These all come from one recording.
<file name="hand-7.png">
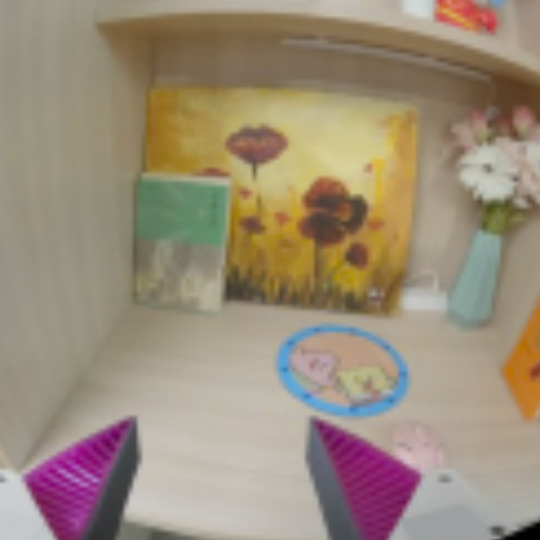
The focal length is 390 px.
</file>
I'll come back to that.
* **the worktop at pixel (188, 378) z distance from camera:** 54.8 centimetres
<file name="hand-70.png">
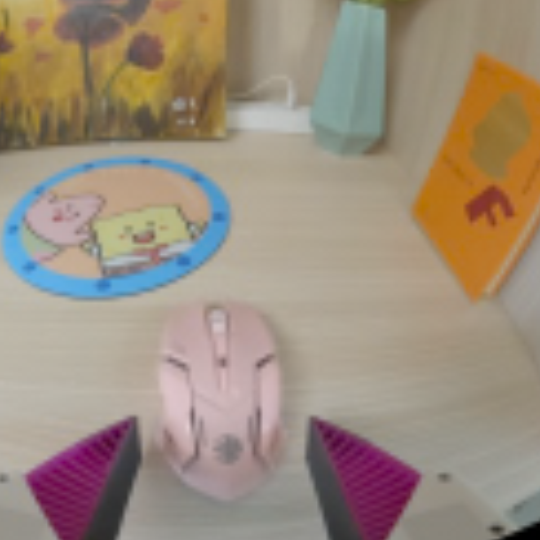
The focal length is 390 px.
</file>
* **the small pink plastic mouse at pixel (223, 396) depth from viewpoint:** 17.9 centimetres
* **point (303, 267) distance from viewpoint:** 31.4 centimetres
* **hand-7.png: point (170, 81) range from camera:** 67.6 centimetres
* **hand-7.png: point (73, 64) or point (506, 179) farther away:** point (506, 179)
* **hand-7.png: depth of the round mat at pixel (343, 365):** 60.0 centimetres
